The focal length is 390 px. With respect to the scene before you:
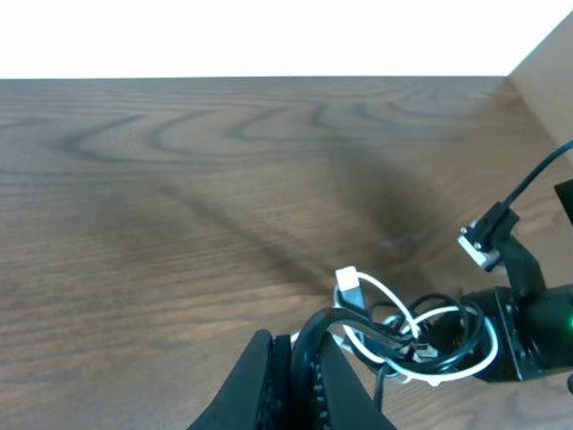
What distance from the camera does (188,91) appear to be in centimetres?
53.5

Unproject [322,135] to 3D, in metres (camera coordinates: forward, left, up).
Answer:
(0.580, -0.055, 0.119)

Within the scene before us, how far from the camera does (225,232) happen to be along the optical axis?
45.0cm

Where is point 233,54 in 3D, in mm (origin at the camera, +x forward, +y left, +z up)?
(545, 74, 226)

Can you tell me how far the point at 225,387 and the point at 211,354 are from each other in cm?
33.8

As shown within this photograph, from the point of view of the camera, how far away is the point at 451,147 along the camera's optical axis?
67.5 cm

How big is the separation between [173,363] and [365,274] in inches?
9.59

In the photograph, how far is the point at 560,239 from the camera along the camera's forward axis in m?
0.653

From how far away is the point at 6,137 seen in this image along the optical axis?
418mm

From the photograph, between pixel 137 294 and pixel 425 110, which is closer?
pixel 137 294

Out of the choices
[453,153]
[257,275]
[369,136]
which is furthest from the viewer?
[453,153]

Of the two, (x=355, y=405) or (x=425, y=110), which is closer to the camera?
(x=355, y=405)

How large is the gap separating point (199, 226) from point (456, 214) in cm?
39.2

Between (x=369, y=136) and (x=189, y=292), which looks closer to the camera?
(x=189, y=292)

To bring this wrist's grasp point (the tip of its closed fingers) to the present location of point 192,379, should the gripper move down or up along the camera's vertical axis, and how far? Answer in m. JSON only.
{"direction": "down", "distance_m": 0.121}

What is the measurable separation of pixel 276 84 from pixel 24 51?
1.066ft

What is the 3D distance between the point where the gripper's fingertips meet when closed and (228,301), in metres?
0.327

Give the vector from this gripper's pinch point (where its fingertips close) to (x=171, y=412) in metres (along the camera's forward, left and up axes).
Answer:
(0.250, 0.103, -0.143)

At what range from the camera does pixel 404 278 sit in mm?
503

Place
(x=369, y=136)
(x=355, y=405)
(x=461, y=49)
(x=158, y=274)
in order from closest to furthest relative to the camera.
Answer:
1. (x=355, y=405)
2. (x=158, y=274)
3. (x=369, y=136)
4. (x=461, y=49)

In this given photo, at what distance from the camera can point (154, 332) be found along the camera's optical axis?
0.373 meters

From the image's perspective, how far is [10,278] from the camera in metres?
0.354

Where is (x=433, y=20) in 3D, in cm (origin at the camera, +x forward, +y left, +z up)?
(62.9, -24.2, 31.9)

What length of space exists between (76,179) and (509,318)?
42.9cm

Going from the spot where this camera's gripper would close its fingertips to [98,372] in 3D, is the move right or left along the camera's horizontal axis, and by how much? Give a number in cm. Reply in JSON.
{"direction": "left", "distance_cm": 16.6}

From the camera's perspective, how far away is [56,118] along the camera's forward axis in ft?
1.472

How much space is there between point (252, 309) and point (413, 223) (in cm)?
27.4
